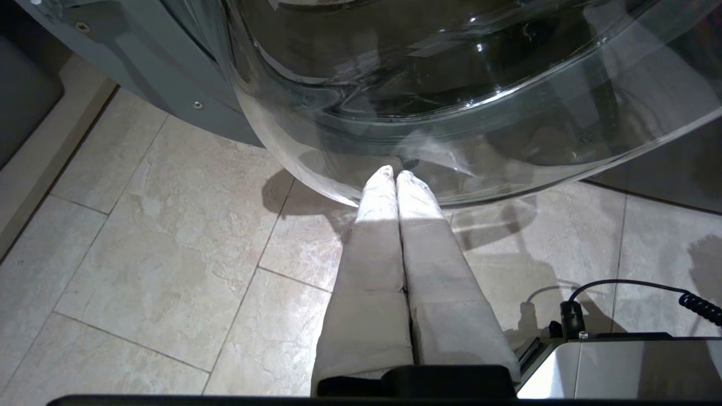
Operator: depth of the spot at [532, 253]
No need to be exact.
Robot: approximately 72 cm
Operator: Compute the depth of the spot at [210, 148] in camera coordinates. No need to be exact.
Robot: approximately 79 cm
Operator: What depth would a depth sensor at the camera report for the spot at [53, 170]? No need to be exact.
Robot: approximately 76 cm
Operator: Depth to the spot at [216, 312], please. No need to be exact.
Robot: approximately 69 cm
Operator: how far is it the spot at [53, 170] to the spot at [216, 312]
No need to be exact.
Robot: approximately 46 cm
Operator: Where along the depth axis is the spot at [220, 348], counting from the camera? No need to be exact.
Robot: approximately 67 cm
